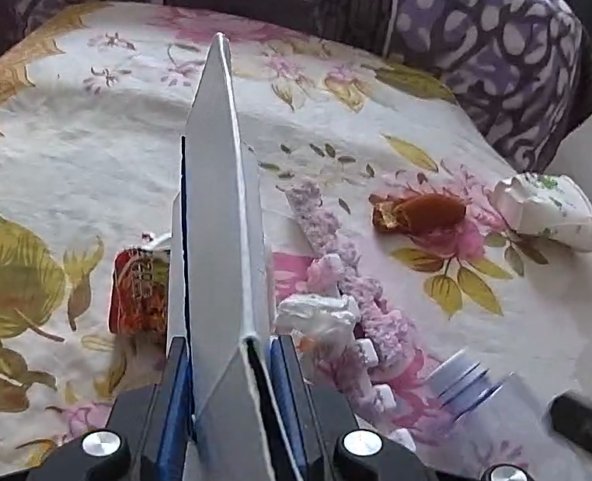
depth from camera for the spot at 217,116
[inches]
The spot at 217,116 sits about 6.0 inches away.
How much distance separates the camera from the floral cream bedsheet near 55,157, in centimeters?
Roughly 32.3 centimeters from the viewpoint.
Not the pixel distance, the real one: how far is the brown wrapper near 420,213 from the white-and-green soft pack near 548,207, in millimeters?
~108 millimeters
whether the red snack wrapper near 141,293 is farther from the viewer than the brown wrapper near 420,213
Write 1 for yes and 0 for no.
0
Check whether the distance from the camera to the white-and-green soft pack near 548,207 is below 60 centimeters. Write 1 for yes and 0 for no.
1
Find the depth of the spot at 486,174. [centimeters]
Depth: 40.7 centimeters.
